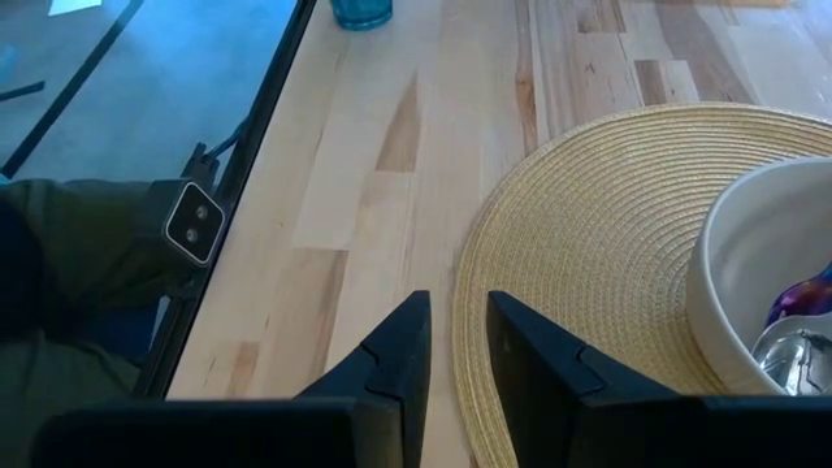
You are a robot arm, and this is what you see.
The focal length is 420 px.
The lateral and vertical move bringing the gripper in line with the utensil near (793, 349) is 183 millimetres to the right and 77 millimetres down.
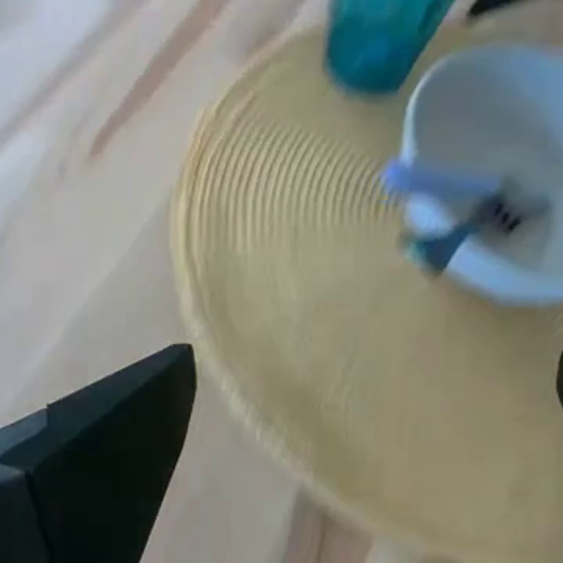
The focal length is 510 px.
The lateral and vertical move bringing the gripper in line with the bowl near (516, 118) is 100 millimetres to the right and 46 millimetres up.
